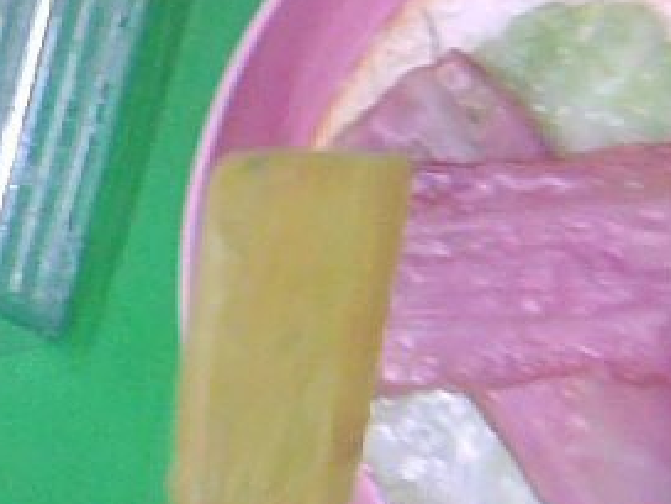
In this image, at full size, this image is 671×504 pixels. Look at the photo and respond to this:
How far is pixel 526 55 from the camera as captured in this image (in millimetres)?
254

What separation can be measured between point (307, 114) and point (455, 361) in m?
0.074

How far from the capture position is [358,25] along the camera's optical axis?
11.23 inches

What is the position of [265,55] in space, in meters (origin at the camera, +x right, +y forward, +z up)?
(-0.016, 0.281, 0.044)

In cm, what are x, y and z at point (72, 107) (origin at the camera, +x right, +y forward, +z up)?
(-7.5, 34.7, 4.1)

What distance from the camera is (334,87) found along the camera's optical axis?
28.9 cm

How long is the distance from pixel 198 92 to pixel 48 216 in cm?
6.2

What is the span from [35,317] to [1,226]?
30mm

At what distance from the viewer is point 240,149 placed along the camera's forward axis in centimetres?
28.7

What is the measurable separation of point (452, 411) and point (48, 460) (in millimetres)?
151

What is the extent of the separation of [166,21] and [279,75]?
0.196ft

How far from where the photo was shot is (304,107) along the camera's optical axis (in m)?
0.292

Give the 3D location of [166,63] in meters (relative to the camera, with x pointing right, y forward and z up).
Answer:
(-0.045, 0.331, 0.051)

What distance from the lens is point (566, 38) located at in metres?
0.251

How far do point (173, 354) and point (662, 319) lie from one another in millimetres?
140

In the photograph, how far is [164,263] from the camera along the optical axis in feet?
1.091

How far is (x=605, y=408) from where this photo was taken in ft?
0.788

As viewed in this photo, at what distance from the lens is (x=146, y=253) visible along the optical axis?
33.6 cm
